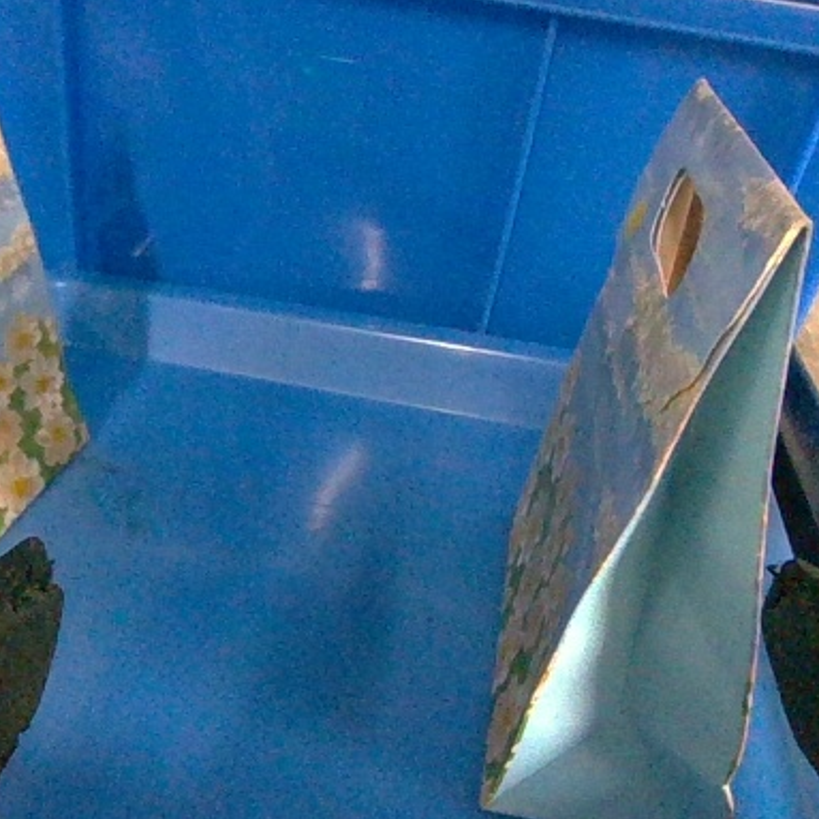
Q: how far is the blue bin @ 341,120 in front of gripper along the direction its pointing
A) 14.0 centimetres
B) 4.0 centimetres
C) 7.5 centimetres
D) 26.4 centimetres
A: D
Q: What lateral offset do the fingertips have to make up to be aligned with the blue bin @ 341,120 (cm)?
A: Left: 1.3 centimetres
